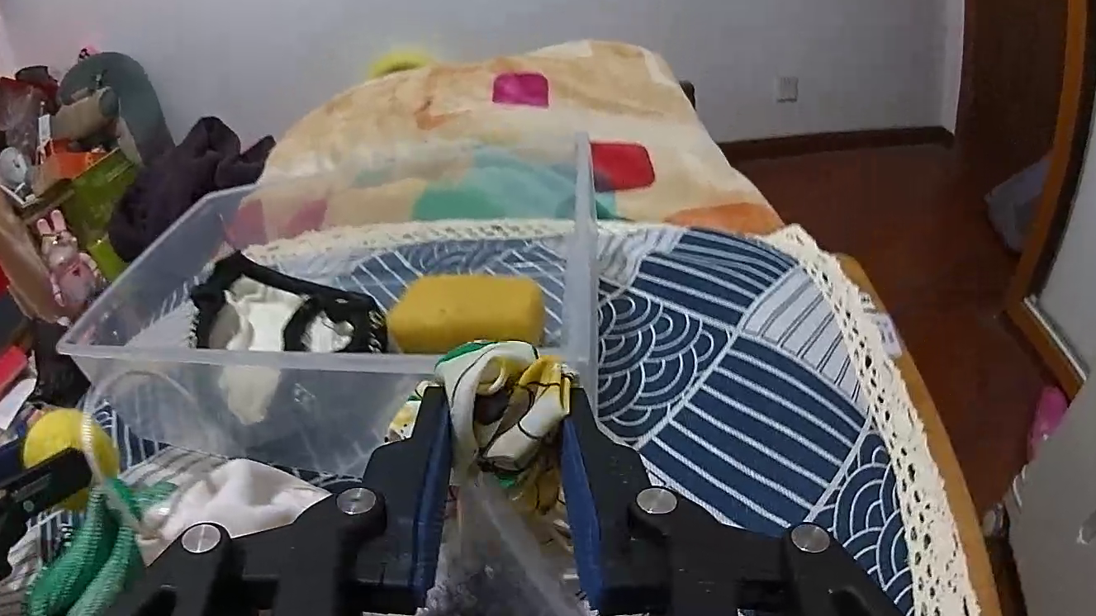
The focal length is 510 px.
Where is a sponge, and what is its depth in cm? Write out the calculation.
Pixel: (442, 313)
Endpoints: (387, 316), (543, 311)
Apparent span = √((543 - 387)² + (316 - 311)²) = 156 px
True span ≈ 7.0 cm
Depth = focal length · true span / apparent span = 510 · 7.0 / 156 = 22.9 cm
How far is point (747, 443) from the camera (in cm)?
17.1
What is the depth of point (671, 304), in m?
0.24
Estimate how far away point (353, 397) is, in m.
0.15
